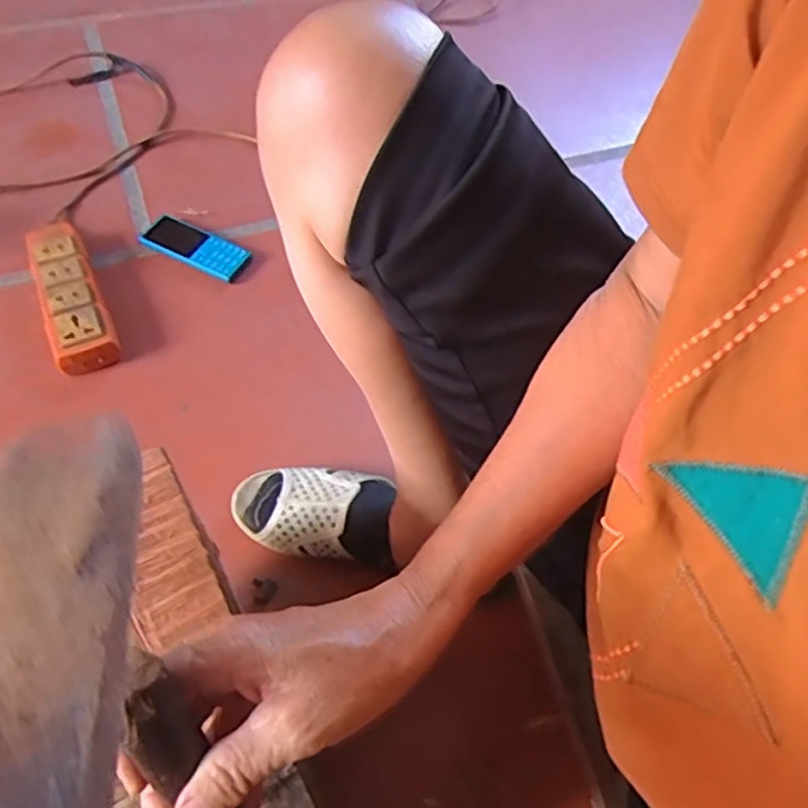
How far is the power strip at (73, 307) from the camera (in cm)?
73.8
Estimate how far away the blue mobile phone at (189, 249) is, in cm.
80.7
